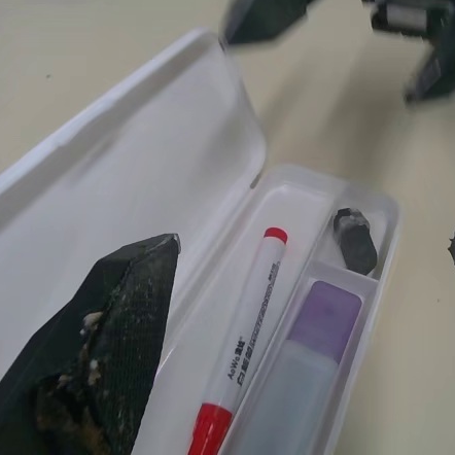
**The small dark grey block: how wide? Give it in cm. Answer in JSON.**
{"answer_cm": 1.8}

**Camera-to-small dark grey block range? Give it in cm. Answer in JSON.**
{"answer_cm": 22.8}

